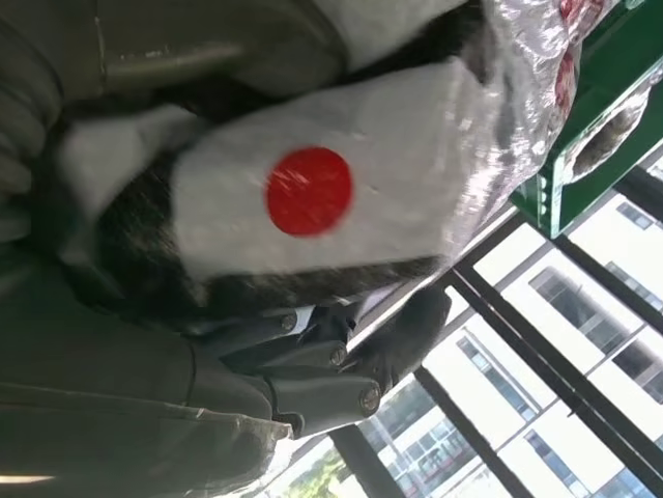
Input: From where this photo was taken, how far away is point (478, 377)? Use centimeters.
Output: 248.0 centimeters from the camera.
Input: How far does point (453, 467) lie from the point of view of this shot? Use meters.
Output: Roughly 2.316 meters.
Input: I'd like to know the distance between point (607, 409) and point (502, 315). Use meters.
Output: About 0.655 meters.
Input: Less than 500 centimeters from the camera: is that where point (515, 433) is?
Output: Yes.
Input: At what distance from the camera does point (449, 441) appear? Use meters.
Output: Depth: 2.377 meters.
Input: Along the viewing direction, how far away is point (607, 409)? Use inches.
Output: About 83.8 inches.
